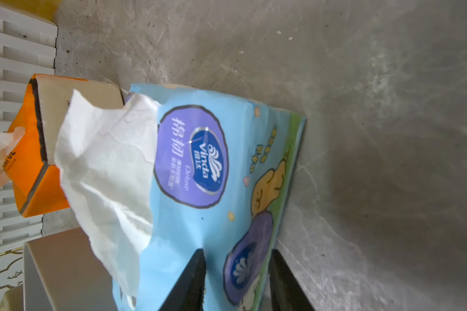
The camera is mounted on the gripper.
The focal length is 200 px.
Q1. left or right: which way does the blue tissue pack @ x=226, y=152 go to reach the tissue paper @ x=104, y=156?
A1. left

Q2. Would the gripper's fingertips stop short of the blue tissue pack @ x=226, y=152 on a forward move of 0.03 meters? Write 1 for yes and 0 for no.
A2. 0

